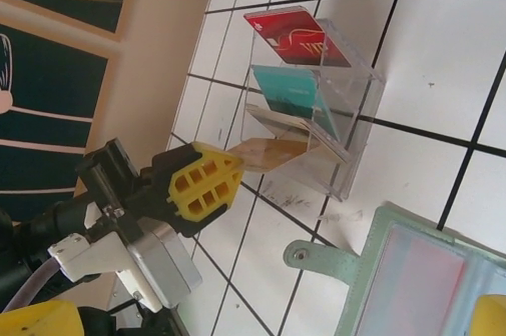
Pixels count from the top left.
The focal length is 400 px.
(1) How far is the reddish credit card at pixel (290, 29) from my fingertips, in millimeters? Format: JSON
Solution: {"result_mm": 236}
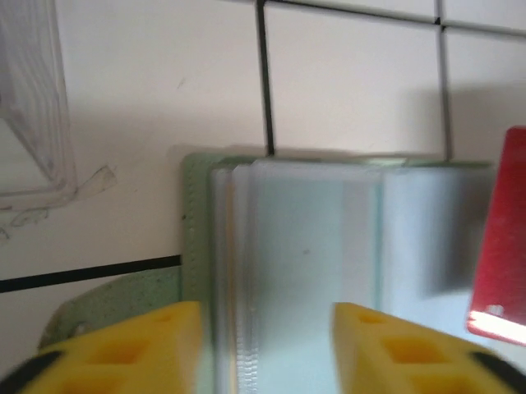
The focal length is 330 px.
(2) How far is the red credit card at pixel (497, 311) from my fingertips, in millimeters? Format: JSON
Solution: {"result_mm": 100}
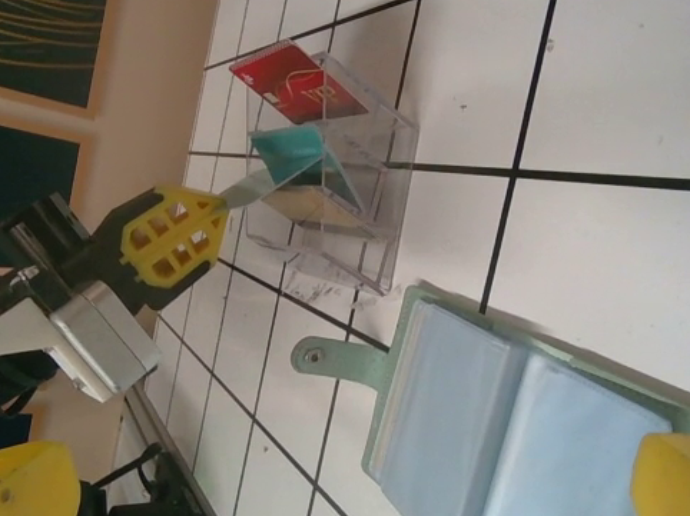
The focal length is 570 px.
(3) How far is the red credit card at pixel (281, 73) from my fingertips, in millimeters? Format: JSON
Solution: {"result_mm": 258}
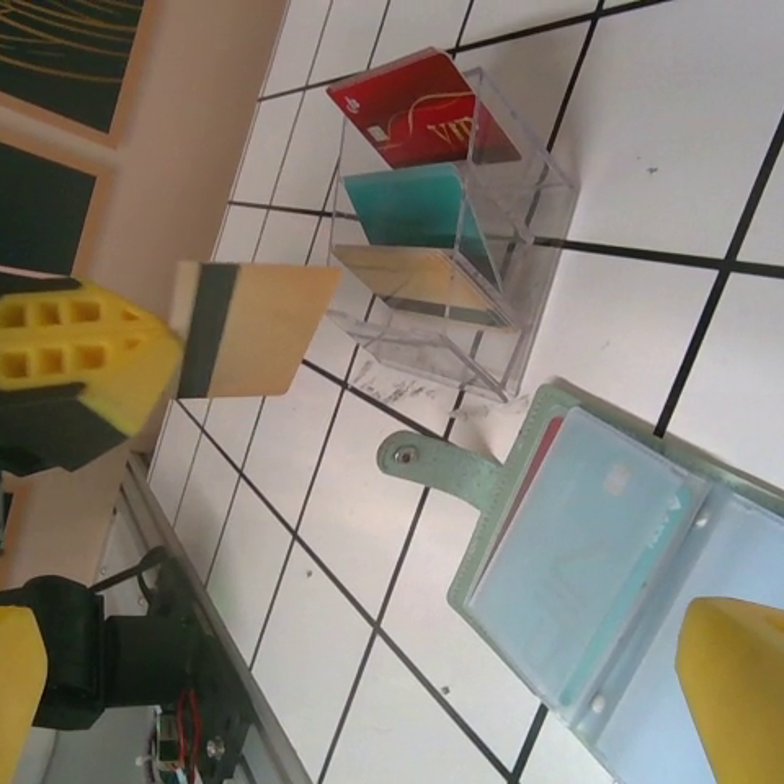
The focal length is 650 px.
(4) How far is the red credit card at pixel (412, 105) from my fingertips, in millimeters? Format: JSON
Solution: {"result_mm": 235}
